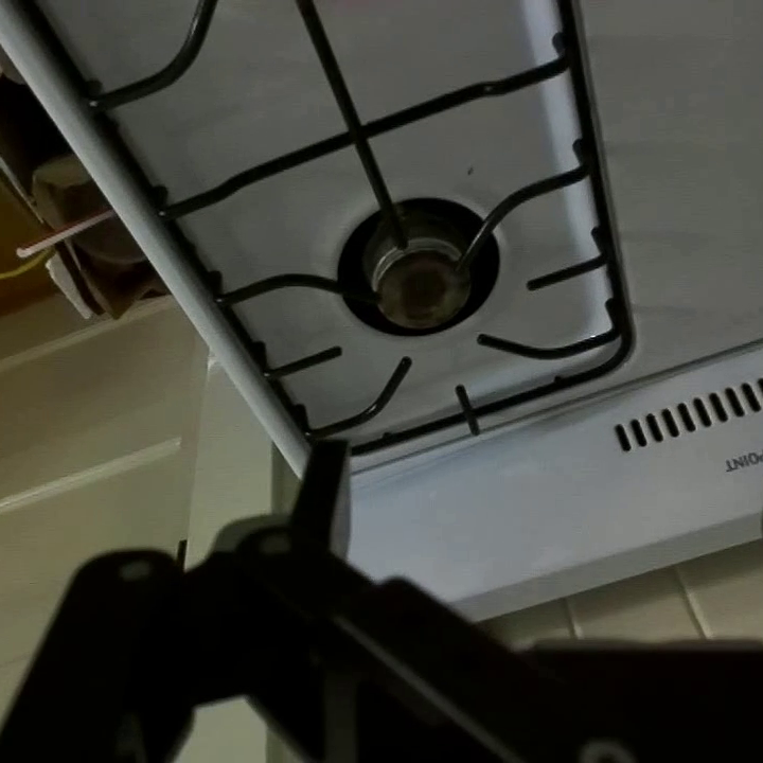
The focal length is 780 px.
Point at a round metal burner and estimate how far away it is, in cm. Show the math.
Position in the image: (432, 293)
Opposite edges: (339, 267), (496, 267)
Size in the image = 496 - 339 = 157 px
True size ≈ 9.4 cm
Distance from the camera = focal length · true size / size in the image = 780 · 9.4 / 157 = 46.7 cm
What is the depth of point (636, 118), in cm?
40.9
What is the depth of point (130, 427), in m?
1.065
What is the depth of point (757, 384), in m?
0.517
